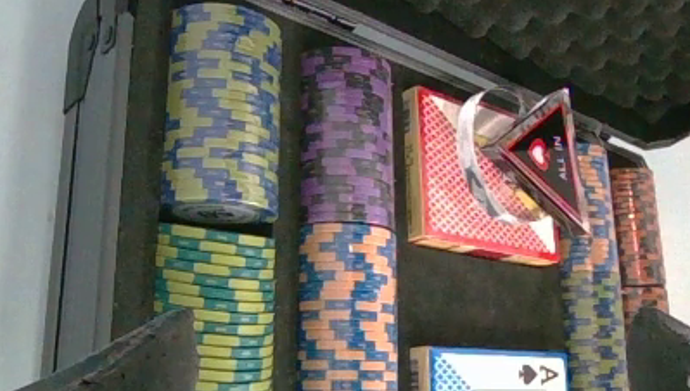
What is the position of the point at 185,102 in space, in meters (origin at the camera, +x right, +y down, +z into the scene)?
(-0.048, -0.028, 0.237)

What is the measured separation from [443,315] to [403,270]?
27 mm

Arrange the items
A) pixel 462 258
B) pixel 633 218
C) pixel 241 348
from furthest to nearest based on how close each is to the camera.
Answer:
1. pixel 633 218
2. pixel 462 258
3. pixel 241 348

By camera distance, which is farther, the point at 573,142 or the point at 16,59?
the point at 573,142

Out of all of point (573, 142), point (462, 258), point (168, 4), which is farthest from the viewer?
point (573, 142)

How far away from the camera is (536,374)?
1.026 ft

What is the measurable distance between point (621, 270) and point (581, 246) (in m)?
0.045

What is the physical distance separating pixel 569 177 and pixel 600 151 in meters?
0.055

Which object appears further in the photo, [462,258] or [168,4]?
[462,258]

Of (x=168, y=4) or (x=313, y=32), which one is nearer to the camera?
(x=168, y=4)

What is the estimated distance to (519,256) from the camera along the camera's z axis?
32.8cm

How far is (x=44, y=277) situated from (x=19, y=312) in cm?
1.4

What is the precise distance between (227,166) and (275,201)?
21 mm

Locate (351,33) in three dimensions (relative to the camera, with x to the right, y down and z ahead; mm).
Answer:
(4, -63, 296)

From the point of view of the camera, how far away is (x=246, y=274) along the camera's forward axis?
0.226m

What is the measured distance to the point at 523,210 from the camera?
327mm

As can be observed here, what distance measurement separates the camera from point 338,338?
9.73 inches

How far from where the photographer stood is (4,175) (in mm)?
255

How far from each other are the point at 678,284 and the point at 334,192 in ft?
1.281

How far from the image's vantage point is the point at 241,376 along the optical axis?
21.7cm

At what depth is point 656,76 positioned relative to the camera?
400 mm

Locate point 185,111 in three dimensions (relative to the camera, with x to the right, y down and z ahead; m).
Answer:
(-0.048, -0.025, 0.236)

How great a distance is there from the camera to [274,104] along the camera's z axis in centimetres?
25.0
